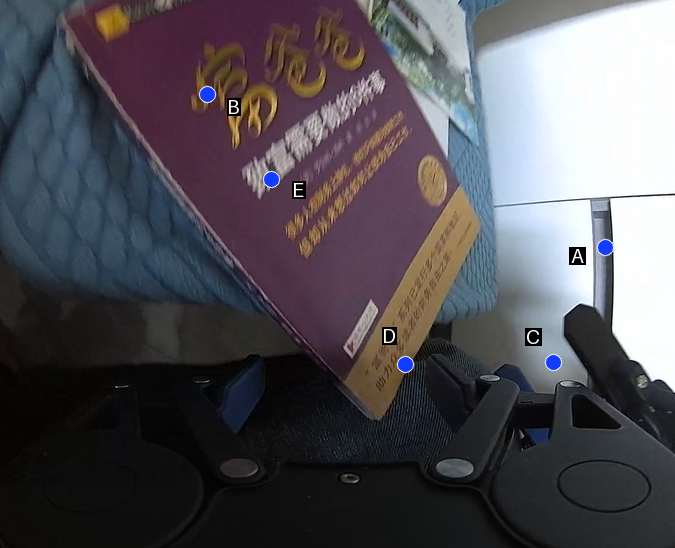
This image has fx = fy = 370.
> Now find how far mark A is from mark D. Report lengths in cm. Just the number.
32.4
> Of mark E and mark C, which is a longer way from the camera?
mark C
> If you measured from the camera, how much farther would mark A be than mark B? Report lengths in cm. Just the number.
23.1
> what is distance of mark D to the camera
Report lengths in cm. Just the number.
18.3
